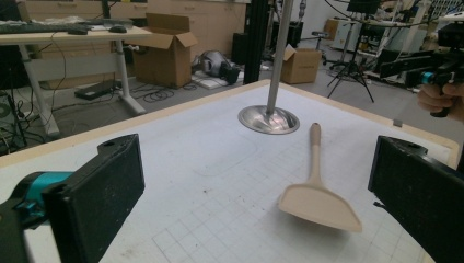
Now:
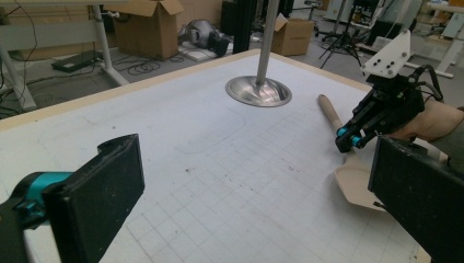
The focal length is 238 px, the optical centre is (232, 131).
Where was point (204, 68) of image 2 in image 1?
[218, 98]
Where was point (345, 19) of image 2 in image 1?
[352, 48]
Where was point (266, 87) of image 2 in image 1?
[275, 115]
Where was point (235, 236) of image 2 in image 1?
[249, 250]
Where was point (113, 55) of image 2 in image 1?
[130, 84]
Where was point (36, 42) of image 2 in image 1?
[65, 73]
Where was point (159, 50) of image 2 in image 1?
[173, 79]
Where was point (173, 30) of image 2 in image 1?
[187, 60]
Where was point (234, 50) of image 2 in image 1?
[245, 81]
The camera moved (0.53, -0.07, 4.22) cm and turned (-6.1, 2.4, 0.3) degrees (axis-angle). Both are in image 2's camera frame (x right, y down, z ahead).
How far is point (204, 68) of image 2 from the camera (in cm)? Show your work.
Match in image 1: (218, 98)
Lens distortion: small
Without the rotation = (218, 98) rotated by (6.1, -2.4, -0.3) degrees = (207, 72)
Disparity in y = 72 - 68 = 4 px, too small to triangulate
Estimated depth ≈ 61.9 cm
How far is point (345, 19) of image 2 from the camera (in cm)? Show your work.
Match in image 1: (352, 48)
Lens distortion: small
Without the rotation = (352, 48) rotated by (6.1, -2.4, -0.3) degrees = (344, 20)
Disparity in x = 344 - 345 = -1 px, too small to triangulate
Estimated depth ≈ 360.5 cm
